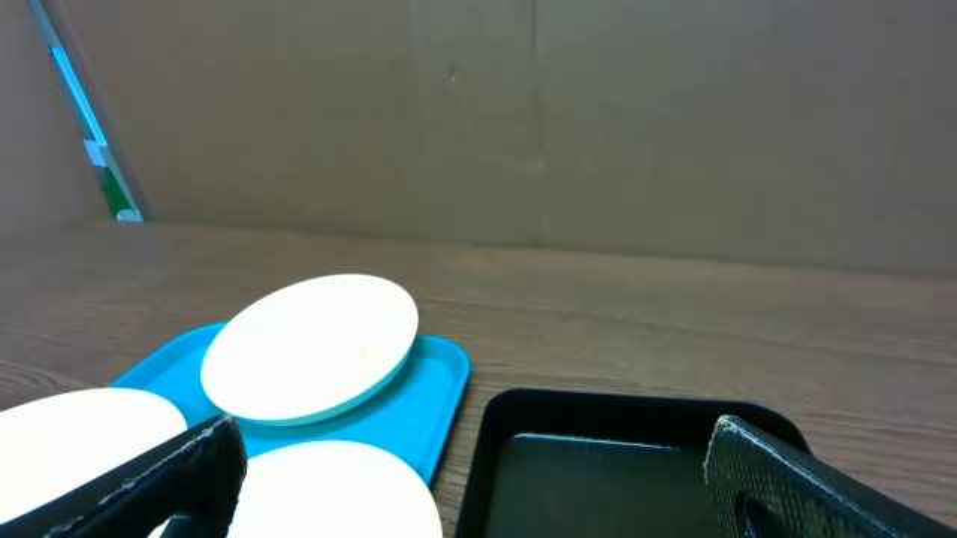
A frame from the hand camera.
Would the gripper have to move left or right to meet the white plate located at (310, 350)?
Left
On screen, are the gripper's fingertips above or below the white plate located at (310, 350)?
Below
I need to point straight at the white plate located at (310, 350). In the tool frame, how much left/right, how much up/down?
Left by 152 mm, then down by 182 mm
